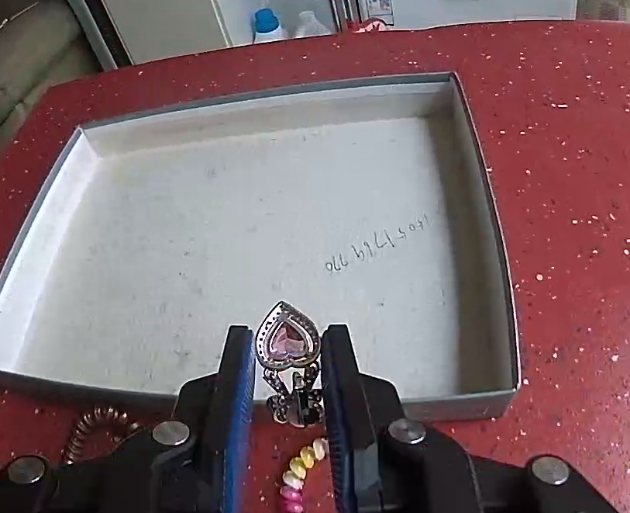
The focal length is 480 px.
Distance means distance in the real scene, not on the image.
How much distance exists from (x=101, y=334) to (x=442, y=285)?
195 millimetres

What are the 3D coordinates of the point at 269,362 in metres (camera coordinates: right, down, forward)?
(-0.012, 0.029, 0.130)

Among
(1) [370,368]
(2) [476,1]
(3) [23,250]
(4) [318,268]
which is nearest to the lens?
(1) [370,368]

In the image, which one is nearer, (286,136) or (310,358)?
(310,358)

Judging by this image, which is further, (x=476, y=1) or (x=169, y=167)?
(x=476, y=1)

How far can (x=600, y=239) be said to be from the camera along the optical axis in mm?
238

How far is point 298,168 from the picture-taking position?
1.013 feet

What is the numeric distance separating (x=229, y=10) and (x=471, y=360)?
0.995m

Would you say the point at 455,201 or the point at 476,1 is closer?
the point at 455,201

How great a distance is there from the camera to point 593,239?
0.784 ft

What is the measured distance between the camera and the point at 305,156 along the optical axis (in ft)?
1.032

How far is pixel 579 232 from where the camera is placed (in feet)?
0.801

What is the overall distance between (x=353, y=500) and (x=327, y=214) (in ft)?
0.733

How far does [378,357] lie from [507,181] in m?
0.138

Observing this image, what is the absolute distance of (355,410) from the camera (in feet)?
0.267

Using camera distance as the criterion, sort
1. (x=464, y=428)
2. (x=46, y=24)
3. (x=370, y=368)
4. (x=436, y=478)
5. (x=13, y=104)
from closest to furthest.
(x=436, y=478) < (x=464, y=428) < (x=370, y=368) < (x=13, y=104) < (x=46, y=24)

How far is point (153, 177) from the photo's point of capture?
13.17 inches

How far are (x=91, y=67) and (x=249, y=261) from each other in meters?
1.068

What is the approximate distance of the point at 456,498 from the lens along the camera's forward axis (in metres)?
0.058

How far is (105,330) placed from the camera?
0.865 ft

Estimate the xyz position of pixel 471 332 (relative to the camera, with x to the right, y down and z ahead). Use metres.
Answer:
(0.076, 0.037, 0.221)

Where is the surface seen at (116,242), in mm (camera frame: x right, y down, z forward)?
(-134, -8, 303)

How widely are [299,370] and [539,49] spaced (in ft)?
1.170
